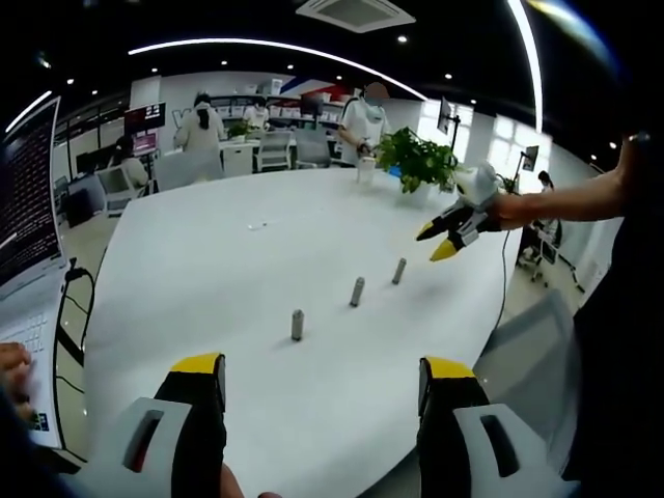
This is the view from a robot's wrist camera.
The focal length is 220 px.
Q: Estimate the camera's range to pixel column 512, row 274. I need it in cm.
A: 52.9 cm
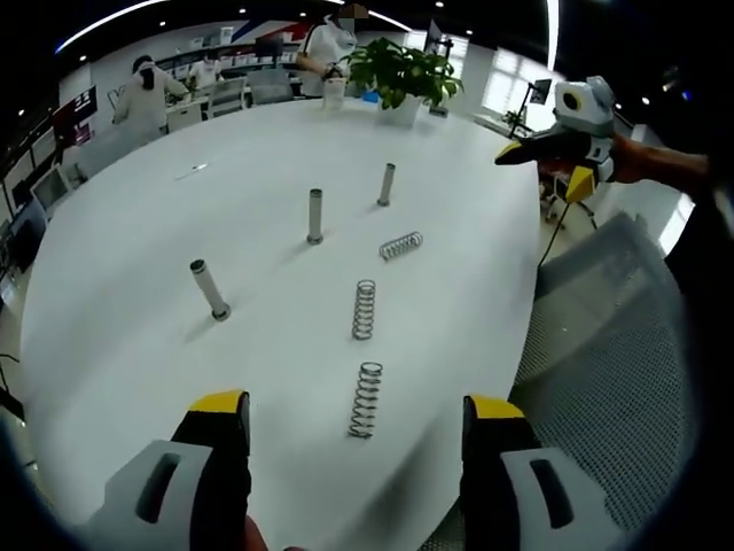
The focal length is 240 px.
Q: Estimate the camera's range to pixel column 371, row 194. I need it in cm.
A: 32.4 cm
